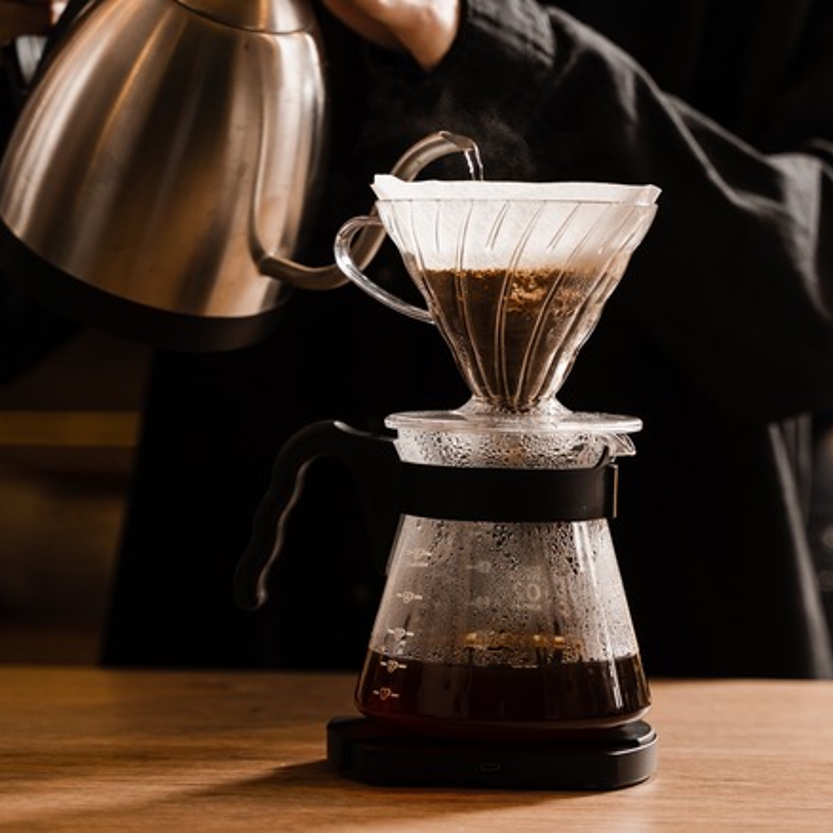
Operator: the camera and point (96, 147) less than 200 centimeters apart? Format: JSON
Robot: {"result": true}
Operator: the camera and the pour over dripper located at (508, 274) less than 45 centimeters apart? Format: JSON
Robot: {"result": false}
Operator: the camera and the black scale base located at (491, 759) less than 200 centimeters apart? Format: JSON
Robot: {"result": true}
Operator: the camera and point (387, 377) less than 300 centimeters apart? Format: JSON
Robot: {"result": true}
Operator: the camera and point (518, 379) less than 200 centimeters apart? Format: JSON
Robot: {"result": true}
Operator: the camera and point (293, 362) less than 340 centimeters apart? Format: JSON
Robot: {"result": true}
